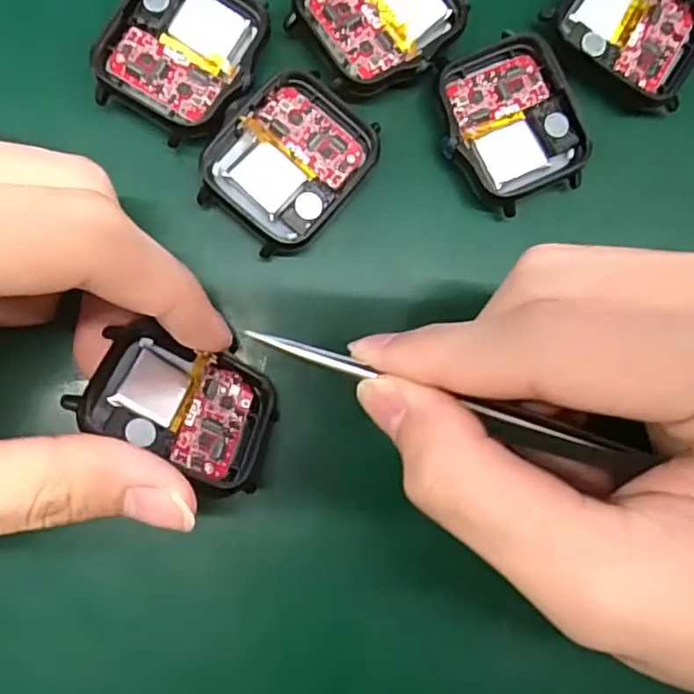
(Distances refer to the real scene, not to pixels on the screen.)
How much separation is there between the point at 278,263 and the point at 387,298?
0.034 metres

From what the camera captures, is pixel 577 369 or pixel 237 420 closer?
pixel 577 369

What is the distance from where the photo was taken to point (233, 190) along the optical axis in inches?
6.75

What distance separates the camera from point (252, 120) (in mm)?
172

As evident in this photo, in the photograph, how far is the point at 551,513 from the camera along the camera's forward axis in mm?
123

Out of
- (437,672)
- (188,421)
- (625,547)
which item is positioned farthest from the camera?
(437,672)

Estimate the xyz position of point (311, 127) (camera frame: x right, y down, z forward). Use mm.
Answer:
(-10, -61, 175)

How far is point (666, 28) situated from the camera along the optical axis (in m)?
0.189

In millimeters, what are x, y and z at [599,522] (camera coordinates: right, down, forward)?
(49, 34, 122)

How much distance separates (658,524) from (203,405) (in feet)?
0.348

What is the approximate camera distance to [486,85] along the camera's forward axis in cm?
18.1

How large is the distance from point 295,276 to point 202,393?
0.045 metres

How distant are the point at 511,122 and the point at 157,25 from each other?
4.06 inches

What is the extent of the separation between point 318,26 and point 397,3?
0.080ft

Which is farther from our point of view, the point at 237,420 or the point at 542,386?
the point at 237,420

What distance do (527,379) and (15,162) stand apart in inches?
4.43

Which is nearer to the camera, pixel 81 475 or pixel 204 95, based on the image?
pixel 81 475

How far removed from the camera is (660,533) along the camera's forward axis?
0.118 meters

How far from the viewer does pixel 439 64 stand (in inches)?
7.00

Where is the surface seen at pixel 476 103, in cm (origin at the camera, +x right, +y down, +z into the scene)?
(3.7, -7.0, 18.1)

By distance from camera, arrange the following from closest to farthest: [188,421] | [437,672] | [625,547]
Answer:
[625,547] < [188,421] < [437,672]

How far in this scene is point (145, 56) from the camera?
17.1 centimetres

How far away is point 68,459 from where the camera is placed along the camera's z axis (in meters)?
0.130
